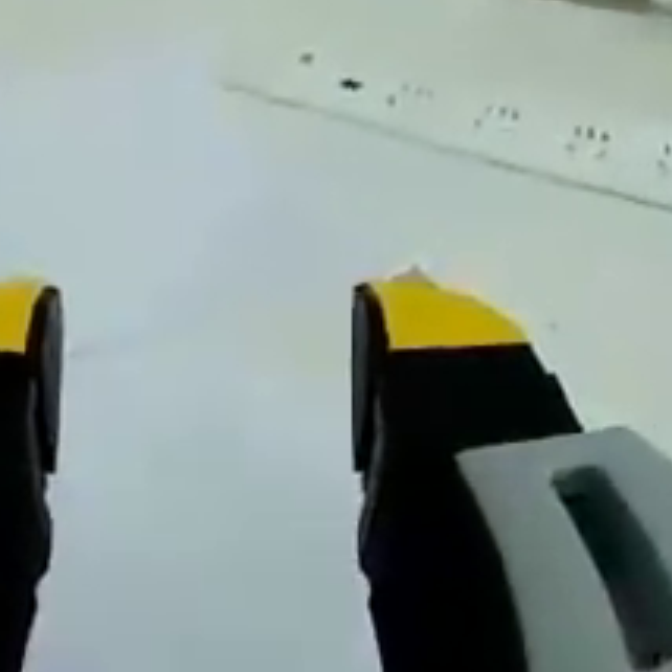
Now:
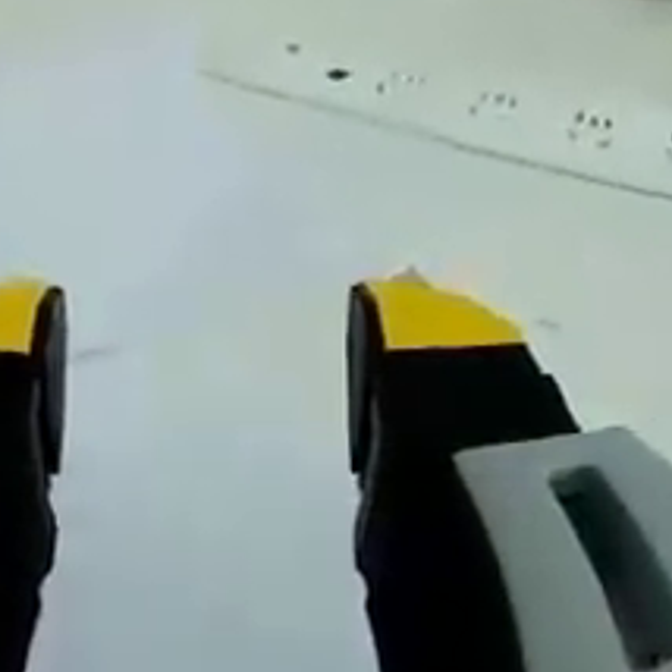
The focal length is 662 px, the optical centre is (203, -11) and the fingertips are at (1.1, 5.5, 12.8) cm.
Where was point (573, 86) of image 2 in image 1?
[573, 101]
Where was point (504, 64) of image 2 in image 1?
[508, 78]
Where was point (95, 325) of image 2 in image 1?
[89, 325]
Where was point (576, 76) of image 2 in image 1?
[577, 92]
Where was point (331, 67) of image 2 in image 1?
[343, 78]
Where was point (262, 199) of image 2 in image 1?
[278, 202]
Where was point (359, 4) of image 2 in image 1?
[369, 19]
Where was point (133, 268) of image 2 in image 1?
[140, 273]
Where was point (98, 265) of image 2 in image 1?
[103, 267]
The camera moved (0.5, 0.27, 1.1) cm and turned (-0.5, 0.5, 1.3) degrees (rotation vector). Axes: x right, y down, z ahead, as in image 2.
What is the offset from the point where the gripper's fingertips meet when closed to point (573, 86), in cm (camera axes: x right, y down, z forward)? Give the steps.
Same point in image 1: (573, 101)
Lens distortion: too large to triangulate
Depth by eye ≈ 26.0 cm
Right of the camera ≈ 16.5 cm
Down from the camera ≈ 4.3 cm
From the fingertips = (right, down, depth) - fingertips = (16.5, 4.3, 26.0) - (1.1, 5.5, 12.8) = (15.4, -1.2, 13.2) cm
Between the fingers? no
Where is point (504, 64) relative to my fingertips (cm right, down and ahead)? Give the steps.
Same point in image 1: (508, 78)
Lens distortion: too large to triangulate
Depth by eye ≈ 28.7 cm
Right of the camera ≈ 14.1 cm
Down from the camera ≈ 3.5 cm
From the fingertips = (right, down, depth) - fingertips = (14.1, 3.5, 28.7) - (1.1, 5.5, 12.8) = (13.0, -2.0, 15.9) cm
Between the fingers? no
